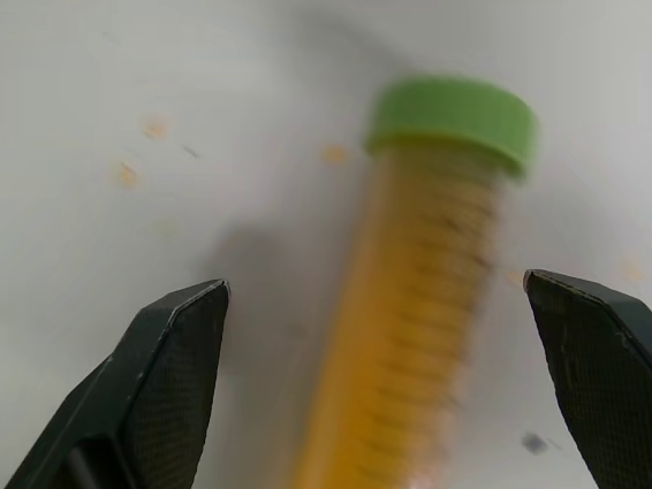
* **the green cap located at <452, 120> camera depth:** 3.6 in.
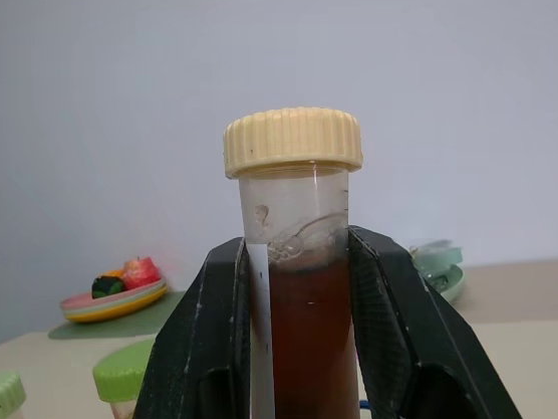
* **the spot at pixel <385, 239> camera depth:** 3.4 in.
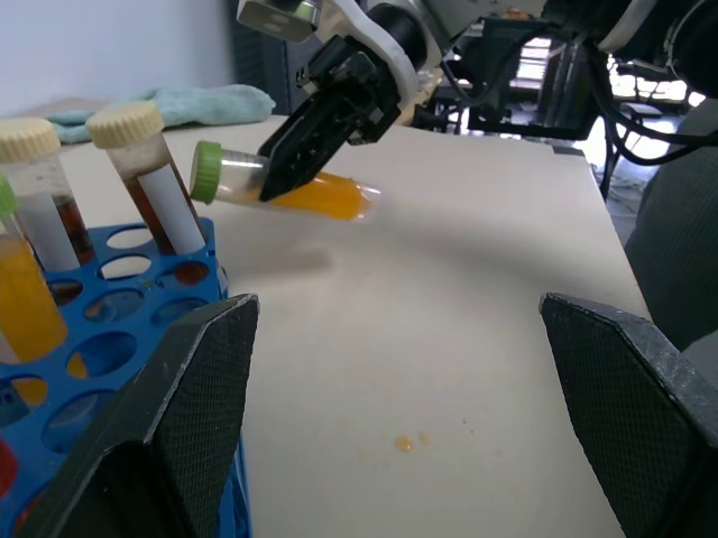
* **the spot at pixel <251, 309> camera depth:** 3.8 in.
